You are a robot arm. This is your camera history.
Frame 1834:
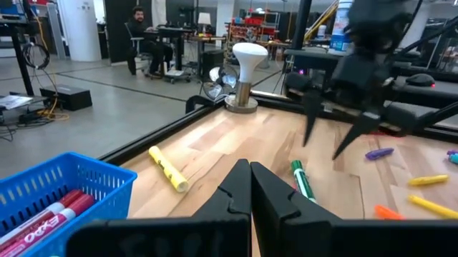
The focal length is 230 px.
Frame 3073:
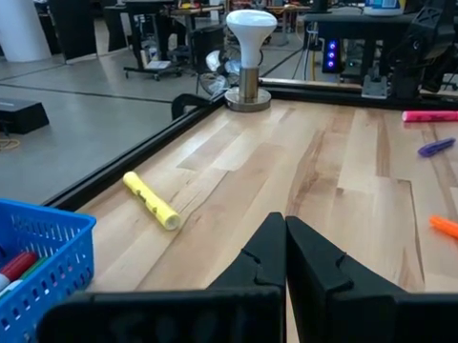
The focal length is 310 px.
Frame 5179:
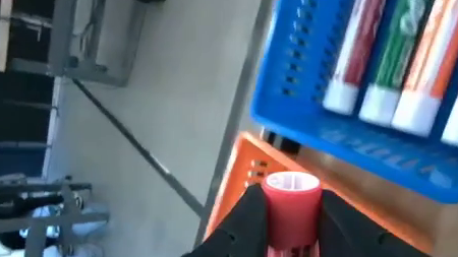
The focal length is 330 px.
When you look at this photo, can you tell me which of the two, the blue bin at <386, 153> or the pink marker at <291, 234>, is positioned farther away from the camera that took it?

I think the blue bin.

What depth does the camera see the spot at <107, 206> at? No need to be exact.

About 2.9 m.

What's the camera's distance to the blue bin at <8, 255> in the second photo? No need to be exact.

That's 0.3 m.

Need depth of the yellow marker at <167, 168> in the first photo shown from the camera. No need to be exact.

The depth is 0.3 m.

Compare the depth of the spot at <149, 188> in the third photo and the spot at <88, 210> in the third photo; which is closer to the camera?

The spot at <149, 188> in the third photo, by the look of it.

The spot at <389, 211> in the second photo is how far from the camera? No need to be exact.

Around 0.3 m.

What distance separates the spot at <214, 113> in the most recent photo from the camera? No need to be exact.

1.7 m or so.

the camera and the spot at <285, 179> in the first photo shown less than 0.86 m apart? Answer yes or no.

yes

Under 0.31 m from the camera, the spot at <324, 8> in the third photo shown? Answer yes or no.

yes

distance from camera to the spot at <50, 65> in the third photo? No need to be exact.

Close to 2.3 m.

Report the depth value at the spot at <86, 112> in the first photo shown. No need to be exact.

Roughly 2.7 m from the viewpoint.

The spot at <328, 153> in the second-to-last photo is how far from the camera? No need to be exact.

Around 0.4 m.

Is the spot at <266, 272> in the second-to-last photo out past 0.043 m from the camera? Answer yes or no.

yes

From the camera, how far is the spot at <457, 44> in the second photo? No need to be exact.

Its depth is about 0.8 m.

